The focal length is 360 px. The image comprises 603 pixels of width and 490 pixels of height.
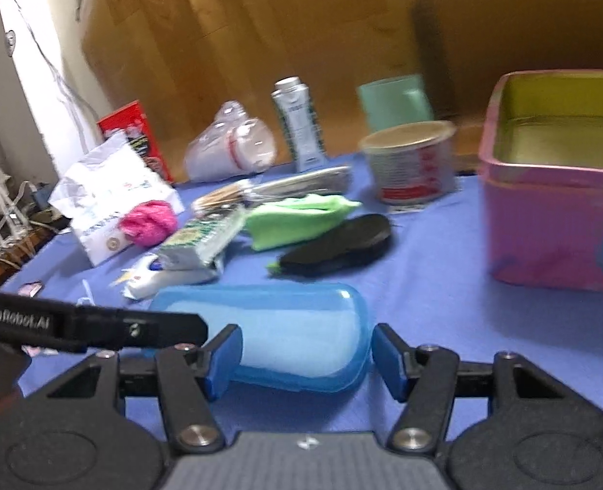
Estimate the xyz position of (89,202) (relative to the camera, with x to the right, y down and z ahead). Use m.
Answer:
(-0.287, -0.059, 0.431)

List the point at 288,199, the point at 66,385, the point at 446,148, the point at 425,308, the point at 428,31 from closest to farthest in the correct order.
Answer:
the point at 66,385
the point at 425,308
the point at 446,148
the point at 288,199
the point at 428,31

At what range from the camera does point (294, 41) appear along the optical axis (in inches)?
19.88

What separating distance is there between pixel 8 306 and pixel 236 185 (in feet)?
1.03

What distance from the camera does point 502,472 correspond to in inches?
1.67

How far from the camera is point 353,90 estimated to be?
1.688 feet

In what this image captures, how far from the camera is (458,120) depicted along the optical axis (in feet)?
1.42

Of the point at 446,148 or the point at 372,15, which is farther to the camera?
the point at 372,15

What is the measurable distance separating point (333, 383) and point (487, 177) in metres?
0.12

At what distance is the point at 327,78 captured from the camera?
52.1 centimetres

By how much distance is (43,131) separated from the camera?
0.72 meters

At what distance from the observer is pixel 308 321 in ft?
0.46

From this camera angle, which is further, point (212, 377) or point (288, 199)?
point (288, 199)

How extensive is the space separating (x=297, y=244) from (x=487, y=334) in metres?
0.18

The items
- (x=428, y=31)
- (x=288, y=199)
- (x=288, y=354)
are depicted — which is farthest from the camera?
(x=428, y=31)

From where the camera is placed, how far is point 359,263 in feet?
0.79

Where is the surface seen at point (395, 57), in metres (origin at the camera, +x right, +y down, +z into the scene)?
(0.133, -0.268, 0.458)

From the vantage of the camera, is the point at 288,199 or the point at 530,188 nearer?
the point at 530,188

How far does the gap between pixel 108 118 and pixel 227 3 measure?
290mm

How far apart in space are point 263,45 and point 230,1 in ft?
0.34

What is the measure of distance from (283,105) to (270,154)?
0.12m

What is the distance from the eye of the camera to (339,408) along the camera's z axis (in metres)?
0.15

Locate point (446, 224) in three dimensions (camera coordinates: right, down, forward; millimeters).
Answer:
(104, -15, 246)
